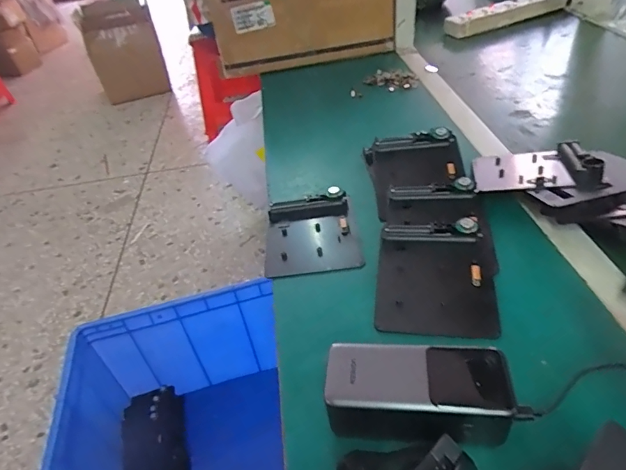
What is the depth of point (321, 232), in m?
0.50
